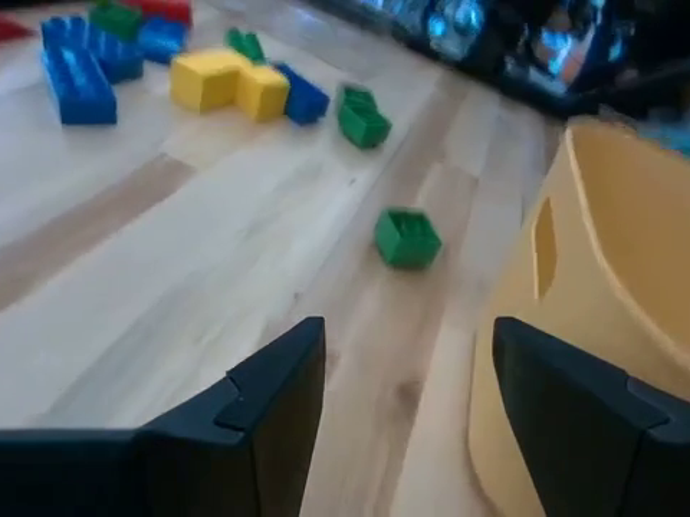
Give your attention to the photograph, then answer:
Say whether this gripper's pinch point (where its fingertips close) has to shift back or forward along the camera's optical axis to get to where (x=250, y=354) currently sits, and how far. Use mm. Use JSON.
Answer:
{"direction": "forward", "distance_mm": 101}

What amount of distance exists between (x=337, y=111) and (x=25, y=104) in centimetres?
23.3

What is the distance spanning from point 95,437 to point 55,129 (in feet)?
1.003

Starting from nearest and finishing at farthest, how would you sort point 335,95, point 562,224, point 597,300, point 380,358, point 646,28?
point 597,300
point 562,224
point 380,358
point 335,95
point 646,28

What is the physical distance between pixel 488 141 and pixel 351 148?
17.7 cm

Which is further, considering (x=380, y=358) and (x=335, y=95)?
(x=335, y=95)

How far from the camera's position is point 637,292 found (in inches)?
10.85

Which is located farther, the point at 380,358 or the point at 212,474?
the point at 380,358

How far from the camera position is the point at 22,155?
26.0 centimetres

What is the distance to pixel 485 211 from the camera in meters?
0.368

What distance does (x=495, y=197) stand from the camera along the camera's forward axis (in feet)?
1.289

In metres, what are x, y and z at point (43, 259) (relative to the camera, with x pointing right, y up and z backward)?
(-0.136, 0.000, -0.214)

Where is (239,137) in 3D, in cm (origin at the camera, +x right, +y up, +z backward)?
(-7.6, 8.8, -34.1)

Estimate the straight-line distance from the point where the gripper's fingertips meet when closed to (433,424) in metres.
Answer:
0.118

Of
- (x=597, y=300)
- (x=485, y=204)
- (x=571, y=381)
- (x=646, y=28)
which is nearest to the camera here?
(x=571, y=381)

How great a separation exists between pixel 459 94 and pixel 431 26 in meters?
0.158

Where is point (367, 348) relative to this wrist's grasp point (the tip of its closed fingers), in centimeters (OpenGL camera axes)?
(-0.4, -2.5, -12.2)

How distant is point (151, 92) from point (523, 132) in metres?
0.399

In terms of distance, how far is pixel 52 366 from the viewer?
179mm

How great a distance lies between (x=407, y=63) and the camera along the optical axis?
58.8 centimetres

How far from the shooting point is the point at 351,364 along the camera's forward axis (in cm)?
22.1

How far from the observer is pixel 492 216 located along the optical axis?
1.201ft

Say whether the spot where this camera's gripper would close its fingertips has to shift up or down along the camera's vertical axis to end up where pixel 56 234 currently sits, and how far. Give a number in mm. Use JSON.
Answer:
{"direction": "up", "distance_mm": 31}

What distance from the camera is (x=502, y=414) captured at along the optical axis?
6.99 inches

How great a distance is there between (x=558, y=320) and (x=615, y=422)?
0.292 feet

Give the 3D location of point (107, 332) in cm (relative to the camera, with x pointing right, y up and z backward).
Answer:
(-9.9, -3.1, -19.6)
